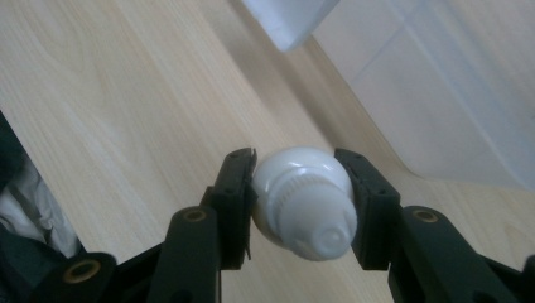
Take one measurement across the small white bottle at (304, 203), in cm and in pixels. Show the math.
True size ≈ 2.9 cm
Endpoints: (254, 206), (352, 202)
Size in pixels = √((352 - 254)² + (206 - 202)²) = 98 px
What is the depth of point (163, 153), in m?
0.191
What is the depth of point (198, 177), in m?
0.190
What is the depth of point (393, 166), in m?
0.189
